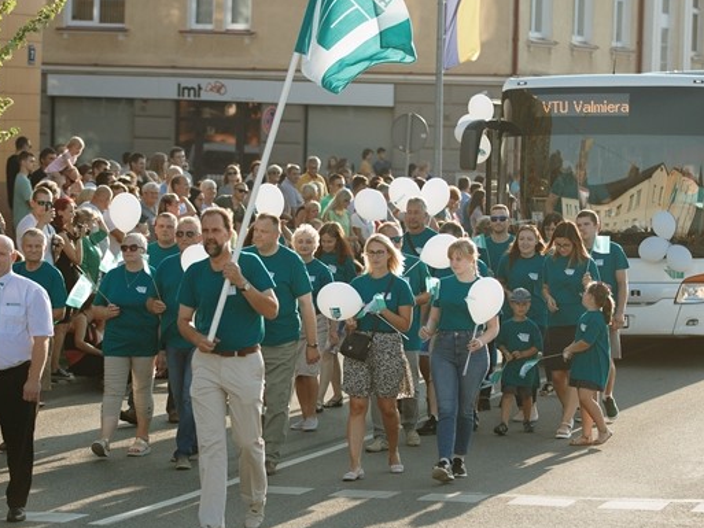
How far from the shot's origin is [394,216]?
23277 millimetres

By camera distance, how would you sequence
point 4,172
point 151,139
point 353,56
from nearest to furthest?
point 353,56 → point 4,172 → point 151,139

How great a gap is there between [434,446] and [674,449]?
6.46 ft

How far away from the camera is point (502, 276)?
1706cm

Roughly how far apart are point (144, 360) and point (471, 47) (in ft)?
57.8

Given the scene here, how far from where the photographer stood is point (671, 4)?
49931 millimetres

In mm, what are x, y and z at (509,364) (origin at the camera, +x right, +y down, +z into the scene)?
(1375, 873, 16342)

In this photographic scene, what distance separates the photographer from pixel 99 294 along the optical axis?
1513 centimetres

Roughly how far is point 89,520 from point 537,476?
3637 millimetres

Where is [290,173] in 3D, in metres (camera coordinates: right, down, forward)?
(-0.91, -1.34, 27.77)

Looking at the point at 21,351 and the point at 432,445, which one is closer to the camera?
the point at 21,351

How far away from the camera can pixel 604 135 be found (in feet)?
69.0

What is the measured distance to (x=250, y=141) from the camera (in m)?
42.9

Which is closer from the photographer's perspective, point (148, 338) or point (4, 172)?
point (148, 338)

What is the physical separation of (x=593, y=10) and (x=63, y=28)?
12824 millimetres

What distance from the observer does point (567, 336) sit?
16485 mm

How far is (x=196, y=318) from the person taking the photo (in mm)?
11779

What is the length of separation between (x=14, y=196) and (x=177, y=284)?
802cm

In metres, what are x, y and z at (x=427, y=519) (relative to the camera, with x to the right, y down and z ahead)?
(0.49, 1.65, 12.10)

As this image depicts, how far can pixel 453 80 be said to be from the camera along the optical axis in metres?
42.0

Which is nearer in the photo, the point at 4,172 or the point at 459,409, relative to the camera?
the point at 459,409

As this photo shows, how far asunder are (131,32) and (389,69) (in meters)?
6.35

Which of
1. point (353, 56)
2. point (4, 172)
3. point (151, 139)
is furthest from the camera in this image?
point (151, 139)
